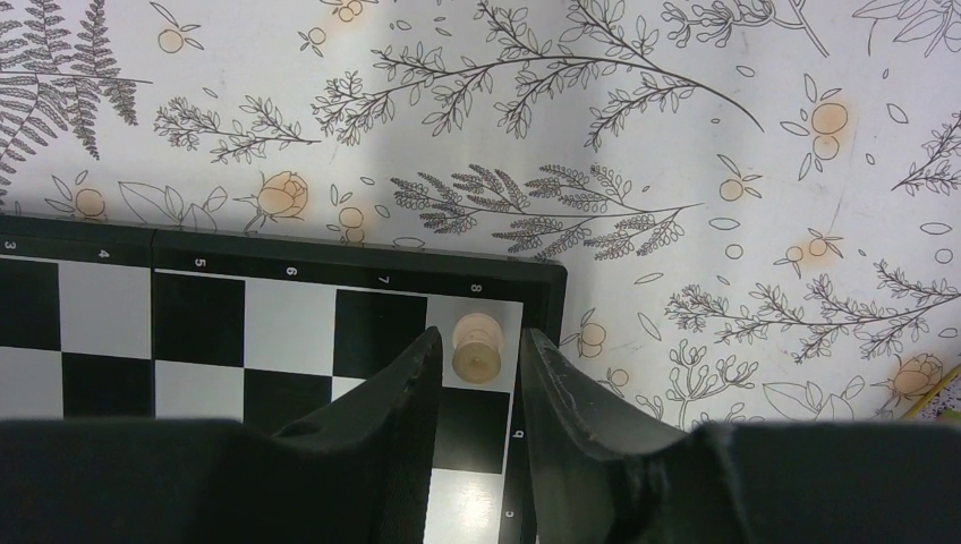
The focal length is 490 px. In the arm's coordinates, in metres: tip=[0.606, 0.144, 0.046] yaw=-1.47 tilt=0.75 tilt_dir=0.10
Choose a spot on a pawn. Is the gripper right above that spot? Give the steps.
Pawn: pixel (478, 334)
Going straight down, the gripper lands at: (482, 337)
Offset right in the image ≈ -0.001 m
Offset up in the image ≈ 0.000 m
Image right, in the arm's axes = (cos(yaw), sin(yaw)) = (cos(-1.47), sin(-1.47)) = (0.101, -0.995)
Image up, in the arm's axes = (-sin(yaw), cos(yaw)) = (0.995, 0.101)
Move = offset right × image right + offset up × image up = -0.001 × (0.101, -0.995) + 0.000 × (0.995, 0.101) = (0.000, 0.001) m
Target = tip + move = (0.606, 0.144) + (0.000, 0.001) = (0.606, 0.145) m
Length of the move = √(0.000² + 0.001²) = 0.001 m
Lined up (within 0.02 m)? 0.001 < 0.02, so yes
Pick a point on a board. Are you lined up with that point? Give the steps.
Board: pixel (168, 323)
Going straight down, the gripper lands at: (482, 337)
Offset right in the image ≈ -0.109 m
Offset up in the image ≈ 0.001 m
Image right, in the arm's axes = (cos(yaw), sin(yaw)) = (cos(-1.47), sin(-1.47)) = (0.101, -0.995)
Image up, in the arm's axes = (-sin(yaw), cos(yaw)) = (0.995, 0.101)
Move = offset right × image right + offset up × image up = -0.109 × (0.101, -0.995) + 0.001 × (0.995, 0.101) = (-0.010, 0.109) m
Target = tip + move = (0.606, 0.144) + (-0.010, 0.109) = (0.596, 0.253) m
Length of the move = √((-0.010)² + 0.109²) = 0.109 m
Lined up (within 0.02 m)? 0.109 ≥ 0.02, so no
